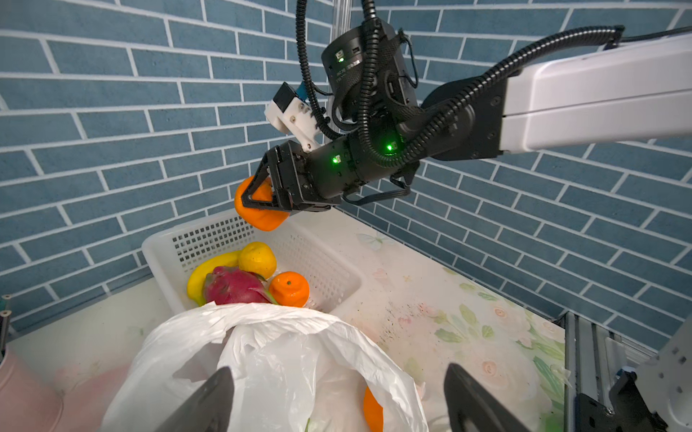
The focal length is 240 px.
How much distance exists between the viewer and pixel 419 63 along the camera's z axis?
576 mm

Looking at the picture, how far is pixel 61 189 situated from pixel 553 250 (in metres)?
0.93

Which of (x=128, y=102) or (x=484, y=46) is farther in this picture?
(x=484, y=46)

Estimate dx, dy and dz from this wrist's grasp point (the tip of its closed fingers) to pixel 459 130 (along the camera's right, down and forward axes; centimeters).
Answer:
(9.5, -12.6, 9.1)

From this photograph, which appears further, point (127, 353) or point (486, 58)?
point (486, 58)

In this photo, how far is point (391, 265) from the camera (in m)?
0.63

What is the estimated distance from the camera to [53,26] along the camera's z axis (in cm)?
31.6

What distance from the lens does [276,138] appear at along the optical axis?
65.3 centimetres

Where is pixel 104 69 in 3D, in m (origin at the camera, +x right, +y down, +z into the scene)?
(-0.348, -0.236, 0.364)

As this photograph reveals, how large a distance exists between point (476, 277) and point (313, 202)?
0.59 metres

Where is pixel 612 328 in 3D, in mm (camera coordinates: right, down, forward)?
(598, 185, 522)

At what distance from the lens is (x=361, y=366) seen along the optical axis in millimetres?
261

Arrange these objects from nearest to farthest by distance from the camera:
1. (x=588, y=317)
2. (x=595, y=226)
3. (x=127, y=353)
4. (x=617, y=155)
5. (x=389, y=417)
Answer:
(x=389, y=417) < (x=127, y=353) < (x=617, y=155) < (x=595, y=226) < (x=588, y=317)

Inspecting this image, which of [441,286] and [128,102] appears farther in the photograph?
[441,286]

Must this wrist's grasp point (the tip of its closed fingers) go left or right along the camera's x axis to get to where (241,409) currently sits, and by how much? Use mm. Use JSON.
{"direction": "left", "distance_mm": 85}

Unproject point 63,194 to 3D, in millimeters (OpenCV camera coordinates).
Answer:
(-432, -64, 383)

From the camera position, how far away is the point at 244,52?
0.51 m

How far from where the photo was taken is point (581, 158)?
0.46m

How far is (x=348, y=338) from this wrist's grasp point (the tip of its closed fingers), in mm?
172

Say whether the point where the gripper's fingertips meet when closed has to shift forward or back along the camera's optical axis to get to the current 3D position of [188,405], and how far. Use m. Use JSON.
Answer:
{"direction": "back", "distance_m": 0.021}

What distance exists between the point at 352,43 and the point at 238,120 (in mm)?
427

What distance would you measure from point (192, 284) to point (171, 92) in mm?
329

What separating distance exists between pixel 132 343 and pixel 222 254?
8.07 inches

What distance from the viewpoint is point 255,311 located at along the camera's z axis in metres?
0.20

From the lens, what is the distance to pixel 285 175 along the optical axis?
0.854 feet

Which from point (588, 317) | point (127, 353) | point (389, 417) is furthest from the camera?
point (588, 317)

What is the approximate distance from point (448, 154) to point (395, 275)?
430mm
